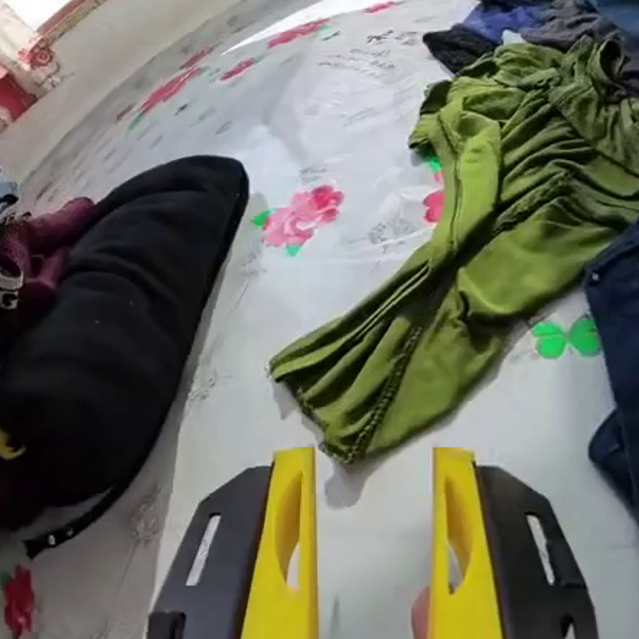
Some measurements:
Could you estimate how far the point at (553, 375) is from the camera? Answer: 16.4 centimetres
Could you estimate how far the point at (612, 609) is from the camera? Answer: 9.7 centimetres
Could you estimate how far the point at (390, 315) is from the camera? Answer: 20.9 centimetres
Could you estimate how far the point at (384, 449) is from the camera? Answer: 18.4 centimetres
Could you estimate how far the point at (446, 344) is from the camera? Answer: 19.0 centimetres
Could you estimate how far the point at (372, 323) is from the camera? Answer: 21.0 centimetres
